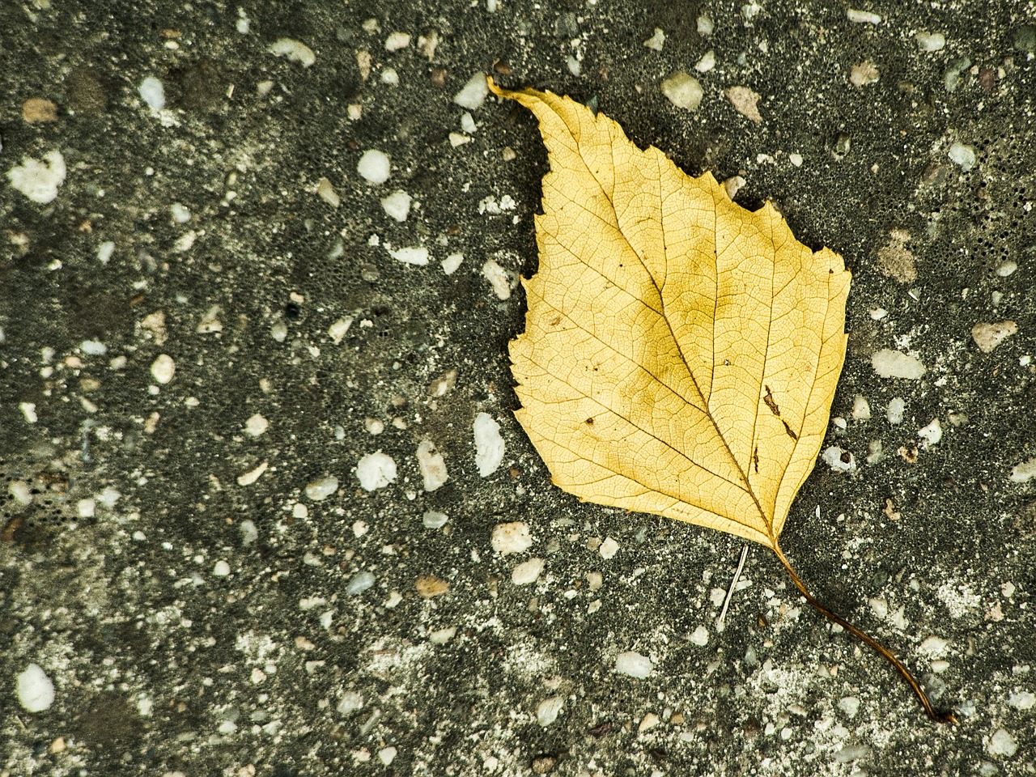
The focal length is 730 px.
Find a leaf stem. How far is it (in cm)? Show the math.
Location: (868, 640)
Opposite edges: (773, 549), (955, 721)
Span in the image = √((955 − 773)² + (721 − 549)²) = 250 px
Real span ≈ 2.8 cm
Depth = focal length × real span ÷ span in the image = 730 × 2.8 ÷ 250 = 8.2 cm
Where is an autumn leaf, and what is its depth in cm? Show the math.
Location: (676, 339)
Opposite edges: (551, 95), (929, 712)
Span in the image = √((929 − 551)² + (712 − 95)²) = 724 px
Real span ≈ 7.1 cm
Depth = focal length × real span ÷ span in the image = 730 × 7.1 ÷ 724 = 7.2 cm
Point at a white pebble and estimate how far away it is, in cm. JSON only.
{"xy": [487, 444], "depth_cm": 7.8}
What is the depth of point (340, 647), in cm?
7.8
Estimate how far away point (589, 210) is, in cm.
6.7
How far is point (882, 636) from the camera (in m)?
0.08
